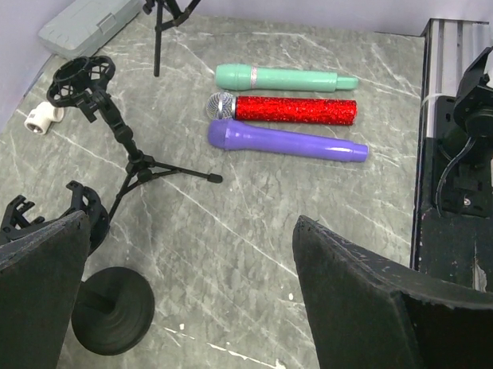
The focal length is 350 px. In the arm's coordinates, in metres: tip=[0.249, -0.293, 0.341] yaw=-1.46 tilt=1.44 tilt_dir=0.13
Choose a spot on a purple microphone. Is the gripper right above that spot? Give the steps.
Purple microphone: pixel (232, 136)
Where the gripper would land: (240, 331)
Offset right in the image ~ 0.003 m
Offset up in the image ~ 0.266 m
Image right, in the arm's axes = (cos(yaw), sin(yaw)) = (cos(-1.46), sin(-1.46)) = (0.111, -0.994)
Image up, in the arm's axes = (-sin(yaw), cos(yaw)) = (0.994, 0.111)
Move = offset right * image right + offset up * image up = 0.003 * (0.111, -0.994) + 0.266 * (0.994, 0.111) = (0.265, 0.027) m
Goal = tip + move = (0.249, -0.293) + (0.265, 0.027) = (0.514, -0.266) m
Distance to move = sqrt(0.265**2 + 0.027**2) = 0.266 m
Lined up (within 0.02 m)? 0.266 >= 0.02, so no
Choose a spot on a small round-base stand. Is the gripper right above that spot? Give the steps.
Small round-base stand: pixel (113, 311)
Where the gripper would land: (240, 331)
Offset right in the image ~ -0.158 m
Offset up in the image ~ 0.023 m
Image right, in the arm's axes = (cos(yaw), sin(yaw)) = (cos(-1.46), sin(-1.46)) = (0.111, -0.994)
Image up, in the arm's axes = (-sin(yaw), cos(yaw)) = (0.994, 0.111)
Move = offset right * image right + offset up * image up = -0.158 * (0.111, -0.994) + 0.023 * (0.994, 0.111) = (0.005, 0.160) m
Goal = tip + move = (0.249, -0.293) + (0.005, 0.160) = (0.254, -0.133) m
Distance to move = sqrt(0.005**2 + 0.160**2) = 0.160 m
Lined up (within 0.02 m)? 0.160 >= 0.02, so no
